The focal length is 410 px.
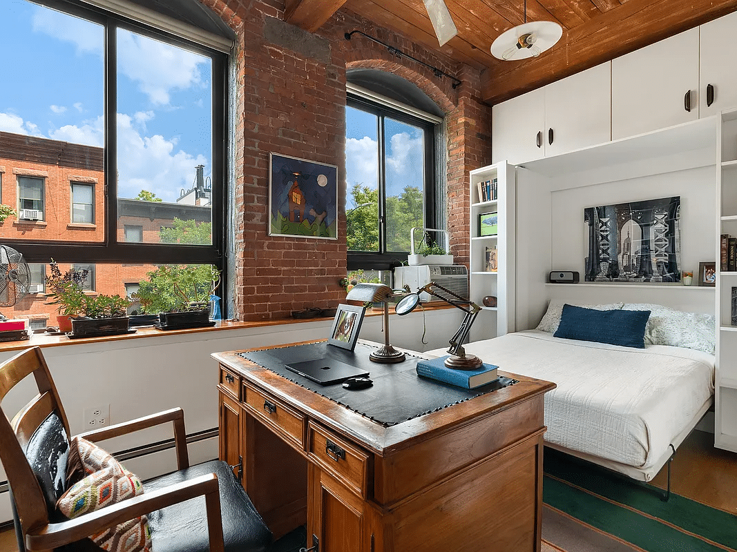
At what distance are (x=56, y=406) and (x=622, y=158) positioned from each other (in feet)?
13.6

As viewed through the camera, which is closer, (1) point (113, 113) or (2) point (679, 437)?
(2) point (679, 437)

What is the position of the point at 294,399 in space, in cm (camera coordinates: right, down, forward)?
(-24, 39, 130)

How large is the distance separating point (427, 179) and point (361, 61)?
1.45 m

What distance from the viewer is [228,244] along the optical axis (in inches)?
119

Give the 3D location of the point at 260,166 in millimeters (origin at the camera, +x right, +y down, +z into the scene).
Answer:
(-772, -781, 2920)

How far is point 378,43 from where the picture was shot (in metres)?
3.66

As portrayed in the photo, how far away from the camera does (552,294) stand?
4.12 meters

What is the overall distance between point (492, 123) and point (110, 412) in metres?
4.35

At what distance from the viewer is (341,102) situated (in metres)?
3.37

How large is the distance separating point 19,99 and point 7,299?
1180 mm

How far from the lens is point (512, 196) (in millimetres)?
3801

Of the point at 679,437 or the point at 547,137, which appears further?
the point at 547,137

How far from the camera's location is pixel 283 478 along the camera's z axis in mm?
1796

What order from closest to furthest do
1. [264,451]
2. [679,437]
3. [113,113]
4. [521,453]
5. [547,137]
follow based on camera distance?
[521,453] < [264,451] < [679,437] < [113,113] < [547,137]

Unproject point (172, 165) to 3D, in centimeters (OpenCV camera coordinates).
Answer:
(-136, -77, 282)

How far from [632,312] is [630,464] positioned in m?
1.76

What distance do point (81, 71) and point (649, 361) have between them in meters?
3.97

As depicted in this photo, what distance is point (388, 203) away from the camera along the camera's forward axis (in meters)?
4.17

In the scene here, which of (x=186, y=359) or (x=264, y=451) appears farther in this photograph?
(x=186, y=359)

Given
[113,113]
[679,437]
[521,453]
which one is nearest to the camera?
[521,453]

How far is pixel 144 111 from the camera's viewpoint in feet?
8.92

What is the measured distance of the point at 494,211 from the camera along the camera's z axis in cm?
412
